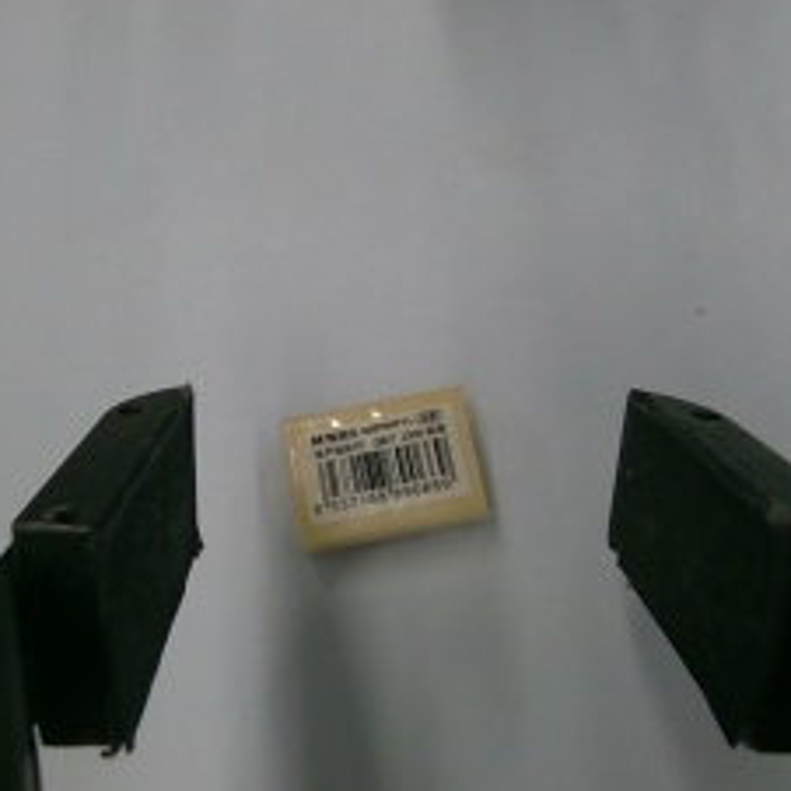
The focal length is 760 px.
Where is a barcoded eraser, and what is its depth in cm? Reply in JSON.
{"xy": [379, 456], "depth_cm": 13.0}
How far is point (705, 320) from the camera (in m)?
0.145
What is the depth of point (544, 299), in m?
0.149
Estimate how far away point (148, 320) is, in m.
0.157
